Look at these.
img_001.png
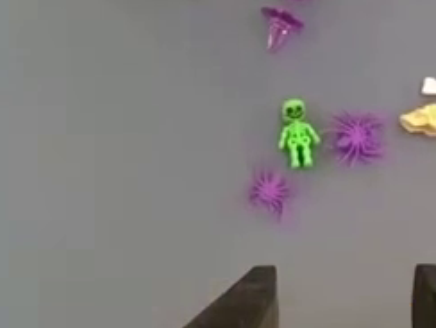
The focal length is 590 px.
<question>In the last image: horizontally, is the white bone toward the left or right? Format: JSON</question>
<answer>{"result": "right"}</answer>
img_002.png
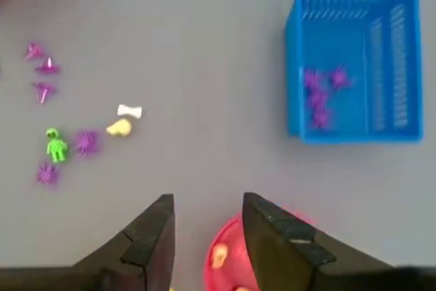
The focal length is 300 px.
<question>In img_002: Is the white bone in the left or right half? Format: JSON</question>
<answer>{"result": "left"}</answer>
